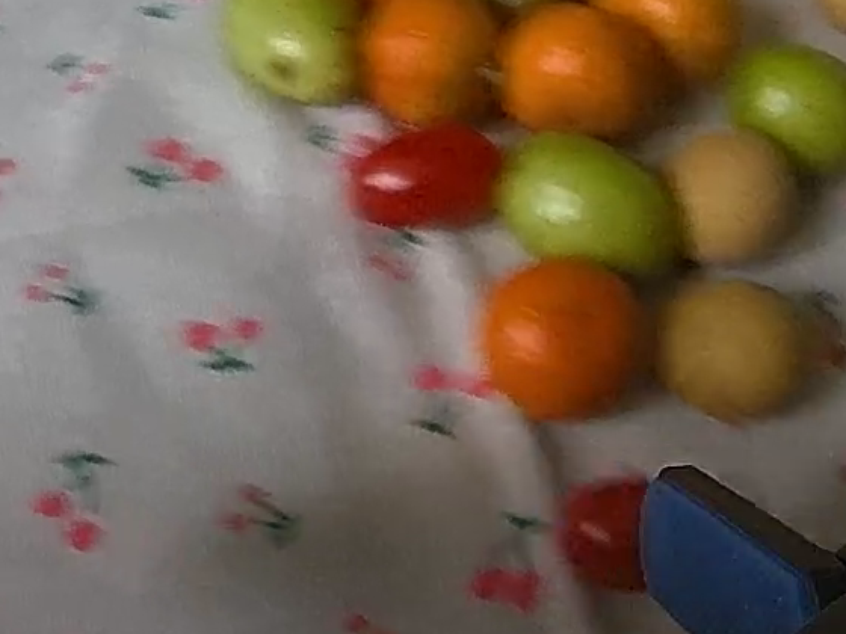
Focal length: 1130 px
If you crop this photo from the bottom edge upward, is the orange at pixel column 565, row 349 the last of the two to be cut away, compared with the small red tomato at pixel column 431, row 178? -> no
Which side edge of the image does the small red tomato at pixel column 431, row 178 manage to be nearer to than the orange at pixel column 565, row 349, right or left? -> left
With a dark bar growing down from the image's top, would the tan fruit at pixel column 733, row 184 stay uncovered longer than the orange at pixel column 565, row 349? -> no
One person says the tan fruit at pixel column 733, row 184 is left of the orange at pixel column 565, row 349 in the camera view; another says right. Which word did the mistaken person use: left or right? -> left
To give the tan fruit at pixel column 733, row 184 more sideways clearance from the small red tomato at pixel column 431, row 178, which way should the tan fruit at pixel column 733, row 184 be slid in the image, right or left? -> right
